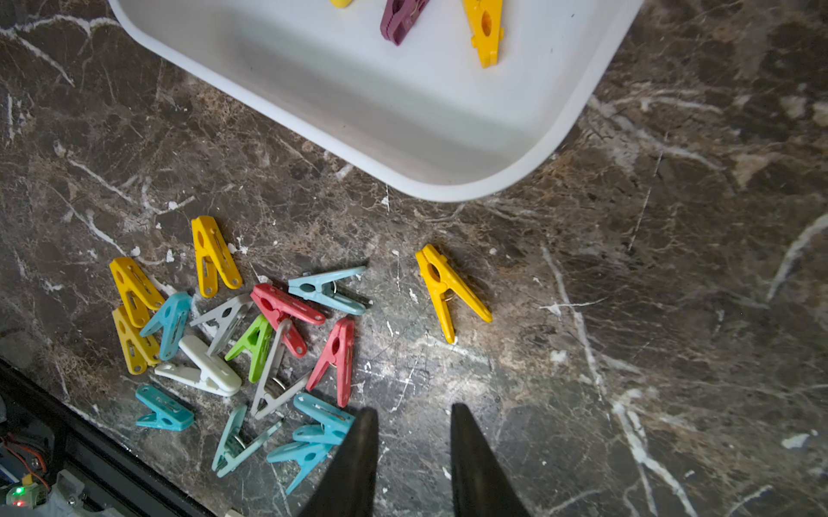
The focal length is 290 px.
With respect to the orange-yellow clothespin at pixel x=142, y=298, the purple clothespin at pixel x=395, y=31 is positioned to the right in the frame.
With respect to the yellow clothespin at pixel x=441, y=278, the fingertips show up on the left side of the frame.
